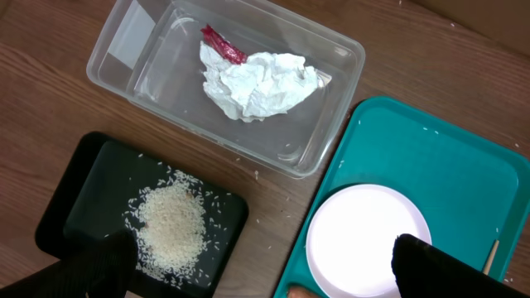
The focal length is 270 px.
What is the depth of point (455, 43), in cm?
44.3
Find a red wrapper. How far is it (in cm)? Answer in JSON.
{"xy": [228, 52], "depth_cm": 39.1}
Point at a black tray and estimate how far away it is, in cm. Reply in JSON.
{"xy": [109, 170], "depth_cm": 42.3}
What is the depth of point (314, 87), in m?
0.411
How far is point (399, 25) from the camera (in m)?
0.445
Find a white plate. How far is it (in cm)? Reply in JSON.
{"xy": [367, 214], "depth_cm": 41.6}
